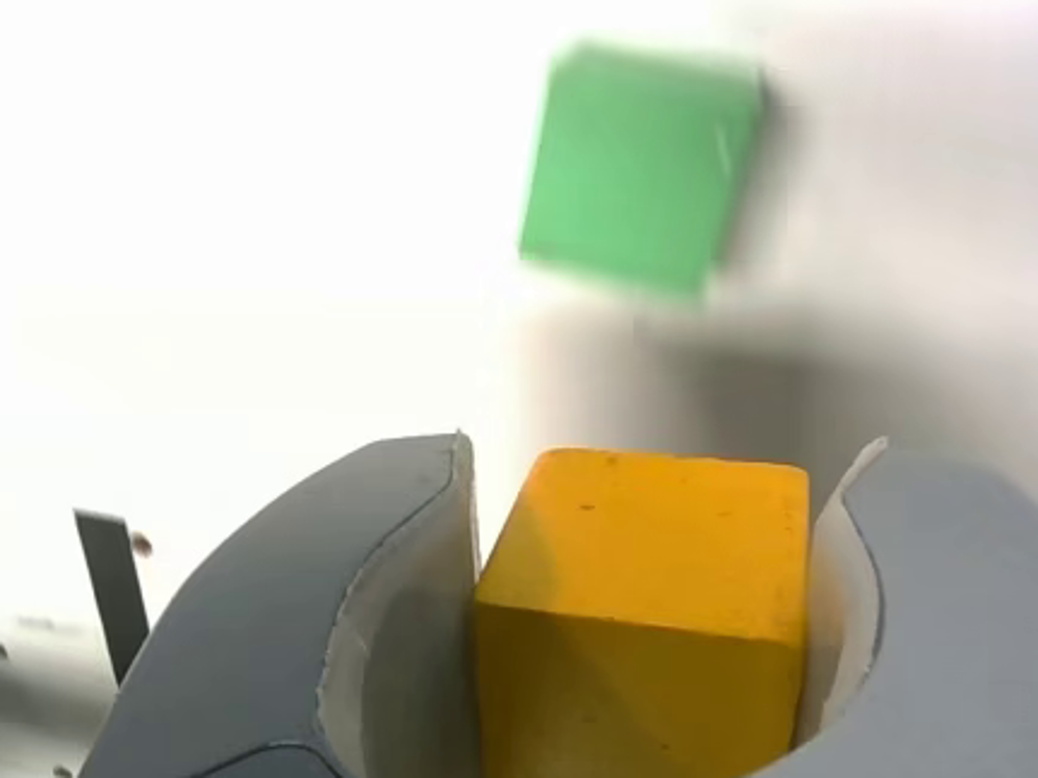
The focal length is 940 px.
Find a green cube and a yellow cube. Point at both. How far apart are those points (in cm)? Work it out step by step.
Green cube: pixel (649, 138), depth ~ 17.9 cm
Yellow cube: pixel (663, 692), depth ~ 10.9 cm
Offset in the image plane ~ 9.4 cm
Depth offset = 17.9 - 10.9 = 7.0 cm
Straight-line distance = sqrt(offset in the image plane**2 + depth offset**2) = sqrt(9.4**2 + 7.0**2) = 11.7 cm
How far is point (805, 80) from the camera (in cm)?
20.0
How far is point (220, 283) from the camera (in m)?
0.26
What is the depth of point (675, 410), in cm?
24.9
